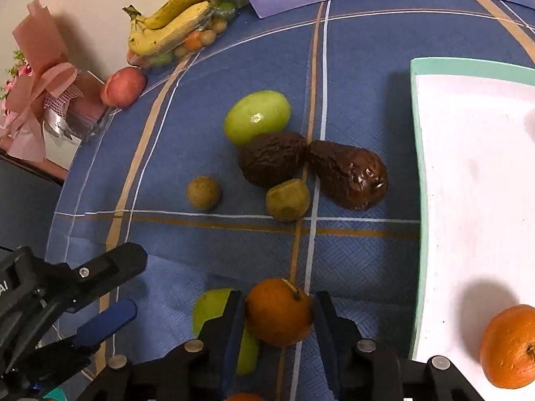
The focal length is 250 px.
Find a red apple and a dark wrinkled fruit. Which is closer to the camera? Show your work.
Red apple: at (124, 87), depth ~ 32.1 cm
Dark wrinkled fruit: at (272, 158), depth ~ 14.7 cm
Depths: 14.7 < 32.1
Closer: dark wrinkled fruit
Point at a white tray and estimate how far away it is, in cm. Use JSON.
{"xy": [485, 196], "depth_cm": 10.3}
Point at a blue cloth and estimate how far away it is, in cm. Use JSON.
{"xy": [360, 263], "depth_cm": 13.0}
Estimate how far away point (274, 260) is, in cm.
15.4
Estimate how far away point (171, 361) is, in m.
0.066
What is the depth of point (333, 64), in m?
0.173
